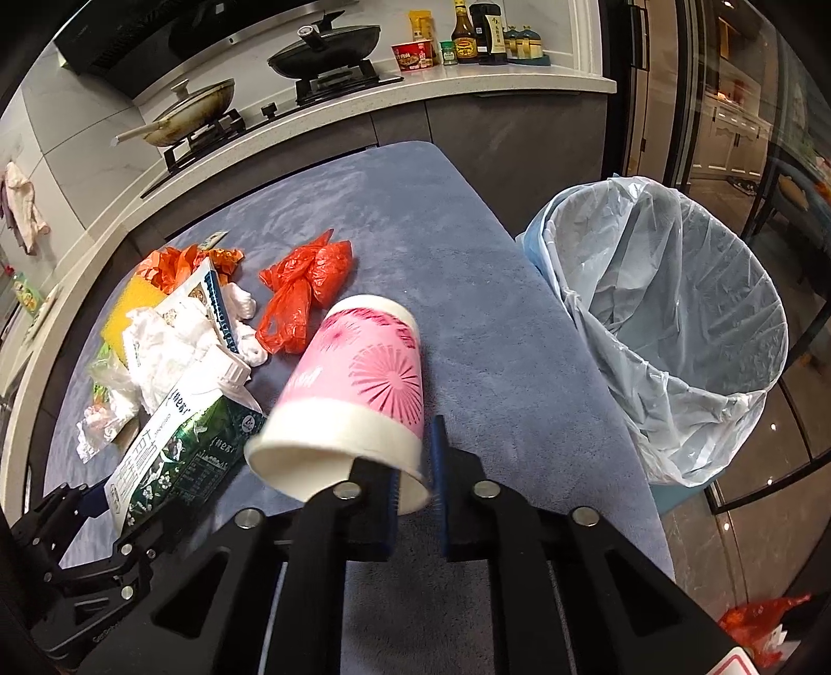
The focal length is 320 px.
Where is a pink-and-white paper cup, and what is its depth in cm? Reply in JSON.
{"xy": [353, 399], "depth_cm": 10.3}
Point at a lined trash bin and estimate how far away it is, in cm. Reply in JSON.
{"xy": [676, 312], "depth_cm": 29.4}
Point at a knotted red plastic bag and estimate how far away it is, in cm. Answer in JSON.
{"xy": [318, 266], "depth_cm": 20.9}
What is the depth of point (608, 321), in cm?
38.3
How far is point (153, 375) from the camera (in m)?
0.170
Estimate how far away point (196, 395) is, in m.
0.138
